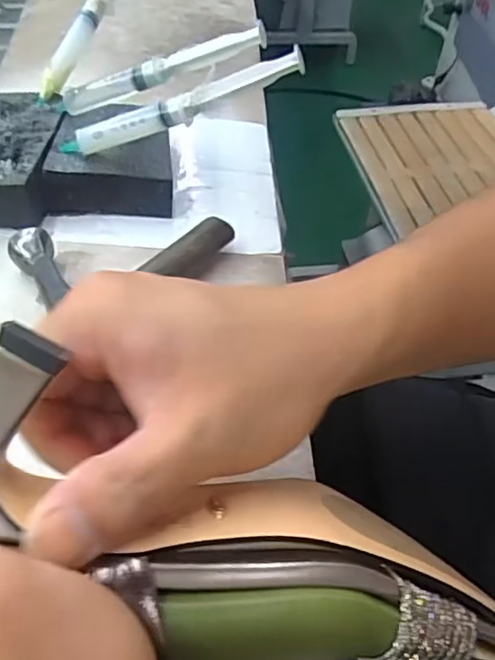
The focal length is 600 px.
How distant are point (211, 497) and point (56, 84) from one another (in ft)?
1.276

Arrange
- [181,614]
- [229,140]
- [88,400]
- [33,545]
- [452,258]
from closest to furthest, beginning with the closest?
1. [33,545]
2. [181,614]
3. [88,400]
4. [452,258]
5. [229,140]

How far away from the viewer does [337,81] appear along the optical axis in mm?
2265

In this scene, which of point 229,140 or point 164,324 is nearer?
point 164,324

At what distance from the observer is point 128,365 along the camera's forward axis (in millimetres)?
189

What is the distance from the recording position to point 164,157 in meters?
0.415

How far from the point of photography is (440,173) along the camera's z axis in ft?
3.268

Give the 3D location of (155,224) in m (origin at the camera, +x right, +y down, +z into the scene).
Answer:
(-0.066, -0.074, 0.426)

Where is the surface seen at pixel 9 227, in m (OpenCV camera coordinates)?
(-0.166, -0.071, 0.412)

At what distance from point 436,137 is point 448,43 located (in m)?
1.049

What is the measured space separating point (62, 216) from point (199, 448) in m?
0.296

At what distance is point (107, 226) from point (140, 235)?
0.024 meters

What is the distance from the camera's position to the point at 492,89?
161.5 cm

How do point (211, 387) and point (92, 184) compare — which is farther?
point (92, 184)

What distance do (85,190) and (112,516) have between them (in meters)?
0.301

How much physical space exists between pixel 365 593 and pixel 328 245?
1.421 metres

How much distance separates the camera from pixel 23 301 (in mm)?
366

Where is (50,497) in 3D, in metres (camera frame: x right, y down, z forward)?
(-0.054, 0.046, 0.157)

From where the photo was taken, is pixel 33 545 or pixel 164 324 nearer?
pixel 33 545

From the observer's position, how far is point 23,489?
0.180 metres

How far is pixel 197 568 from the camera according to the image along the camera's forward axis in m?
0.174

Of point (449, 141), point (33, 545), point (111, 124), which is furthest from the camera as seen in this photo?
point (449, 141)

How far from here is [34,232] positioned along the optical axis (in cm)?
36.6
